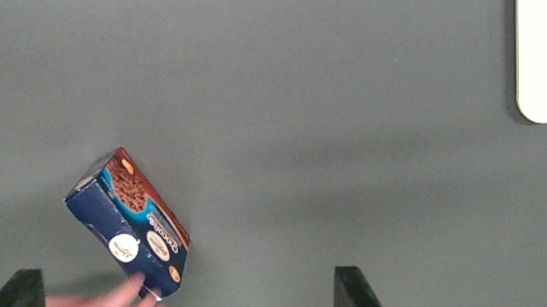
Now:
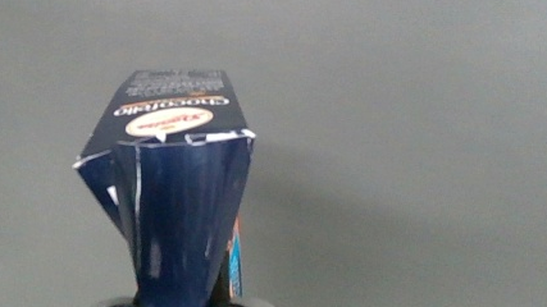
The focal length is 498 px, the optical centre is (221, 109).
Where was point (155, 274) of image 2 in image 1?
on the gripper
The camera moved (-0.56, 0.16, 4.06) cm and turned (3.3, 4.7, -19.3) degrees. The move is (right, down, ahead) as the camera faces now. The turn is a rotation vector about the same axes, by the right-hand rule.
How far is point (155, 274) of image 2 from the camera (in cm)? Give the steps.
In image 1: it moves with the camera, so can't triangulate
Estimated depth ≈ 11.3 cm
